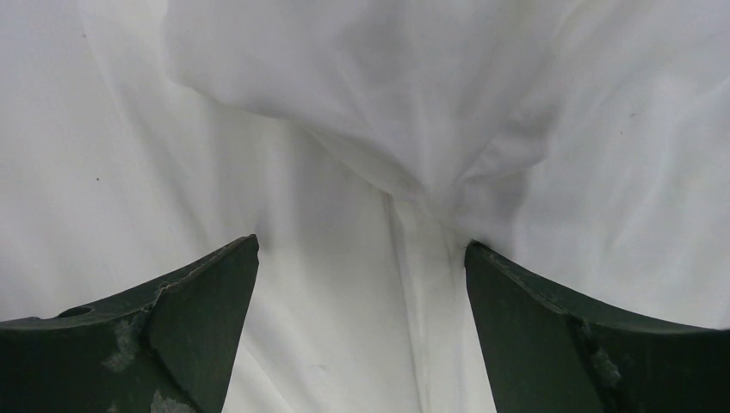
How much distance separates the camera from the spot at pixel (627,281)? 5.8 in
How far from the camera would you say the spot at pixel (218,165) is? 6.1 in
Looking at this photo, what's the depth of the spot at pixel (642,186)? 5.2 in
